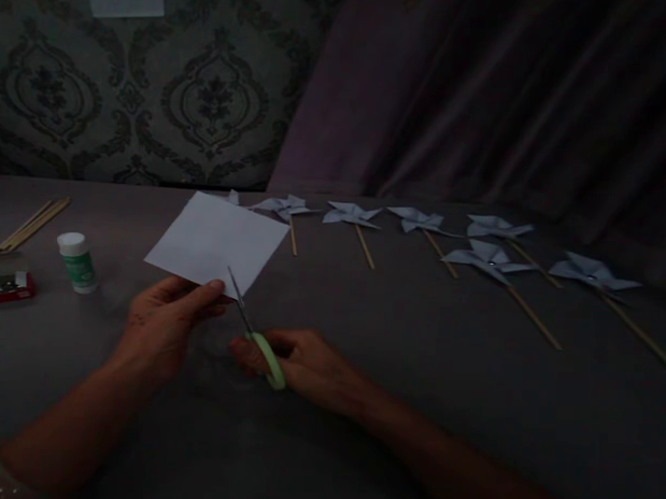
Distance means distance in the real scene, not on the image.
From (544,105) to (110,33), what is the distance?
784mm

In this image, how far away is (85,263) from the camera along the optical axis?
12.53 inches

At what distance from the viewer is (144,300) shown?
25.5 centimetres

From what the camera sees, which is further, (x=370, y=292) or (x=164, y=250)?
(x=370, y=292)

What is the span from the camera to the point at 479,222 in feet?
2.58

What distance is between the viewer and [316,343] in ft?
0.95

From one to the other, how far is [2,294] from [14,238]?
163mm

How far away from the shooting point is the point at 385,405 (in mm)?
271

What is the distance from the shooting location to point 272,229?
0.33 metres

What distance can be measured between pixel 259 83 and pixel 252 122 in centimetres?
9.2

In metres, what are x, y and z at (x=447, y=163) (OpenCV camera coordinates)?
(0.210, -0.229, 0.828)

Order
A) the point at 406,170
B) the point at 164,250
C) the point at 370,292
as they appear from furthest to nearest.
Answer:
1. the point at 406,170
2. the point at 370,292
3. the point at 164,250

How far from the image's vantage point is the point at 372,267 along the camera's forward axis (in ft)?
1.83

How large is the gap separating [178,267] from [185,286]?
0.079ft

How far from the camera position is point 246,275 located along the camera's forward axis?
30.0 centimetres

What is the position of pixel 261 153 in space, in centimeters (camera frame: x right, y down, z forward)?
(-15.8, -29.3, 79.0)

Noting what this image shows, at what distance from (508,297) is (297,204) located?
0.36m

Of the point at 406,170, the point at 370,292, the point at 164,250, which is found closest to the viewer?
the point at 164,250

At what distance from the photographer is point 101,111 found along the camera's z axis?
24.68 inches

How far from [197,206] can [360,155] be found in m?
0.50

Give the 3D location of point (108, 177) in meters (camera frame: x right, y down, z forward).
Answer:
(-0.541, -0.245, 0.736)
